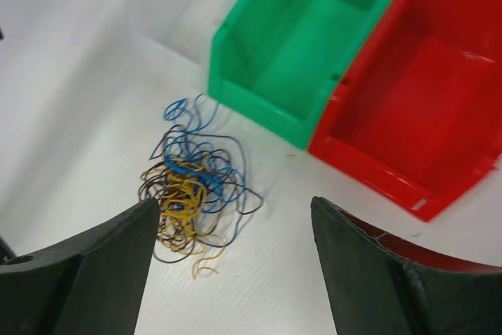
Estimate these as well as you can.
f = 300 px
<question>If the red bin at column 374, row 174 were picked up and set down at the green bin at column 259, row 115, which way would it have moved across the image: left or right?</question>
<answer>Left</answer>
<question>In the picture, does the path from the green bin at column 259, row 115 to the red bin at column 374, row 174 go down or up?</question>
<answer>Down</answer>
